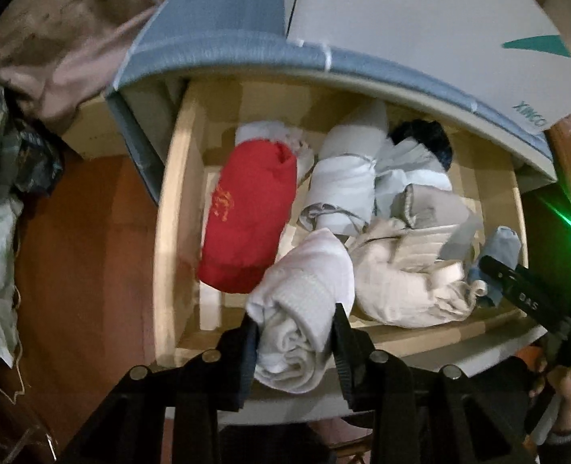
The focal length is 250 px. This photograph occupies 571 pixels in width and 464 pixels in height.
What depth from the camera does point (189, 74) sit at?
0.112m

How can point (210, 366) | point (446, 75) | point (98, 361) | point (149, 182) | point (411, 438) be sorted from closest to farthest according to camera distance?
point (411, 438) → point (210, 366) → point (446, 75) → point (149, 182) → point (98, 361)

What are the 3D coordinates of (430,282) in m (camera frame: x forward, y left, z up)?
(0.179, -0.121, -0.042)

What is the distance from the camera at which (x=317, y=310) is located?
97 millimetres

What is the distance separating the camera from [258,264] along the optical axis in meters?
0.187

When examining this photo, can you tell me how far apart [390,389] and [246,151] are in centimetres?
16.0

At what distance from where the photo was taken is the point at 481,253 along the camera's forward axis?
215mm

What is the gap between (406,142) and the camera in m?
0.231

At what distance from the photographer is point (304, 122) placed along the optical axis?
26.0cm

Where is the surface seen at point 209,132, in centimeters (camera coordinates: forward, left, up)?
(23.4, 8.0, 10.4)

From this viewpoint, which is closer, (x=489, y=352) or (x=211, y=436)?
(x=211, y=436)

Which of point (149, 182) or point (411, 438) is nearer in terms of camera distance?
point (411, 438)

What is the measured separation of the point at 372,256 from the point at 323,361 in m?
0.112

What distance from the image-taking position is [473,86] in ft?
0.407

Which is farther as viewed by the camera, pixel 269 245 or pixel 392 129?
pixel 392 129

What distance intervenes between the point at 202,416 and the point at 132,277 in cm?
54.7

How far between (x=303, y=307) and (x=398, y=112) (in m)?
0.298

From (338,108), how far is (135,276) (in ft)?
1.708

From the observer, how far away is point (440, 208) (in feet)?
0.610

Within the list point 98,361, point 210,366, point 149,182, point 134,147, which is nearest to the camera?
point 210,366

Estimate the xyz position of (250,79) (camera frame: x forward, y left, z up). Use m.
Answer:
(0.253, 0.043, 0.182)

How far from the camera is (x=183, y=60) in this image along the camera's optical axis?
0.336ft

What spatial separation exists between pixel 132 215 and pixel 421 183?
1.894ft
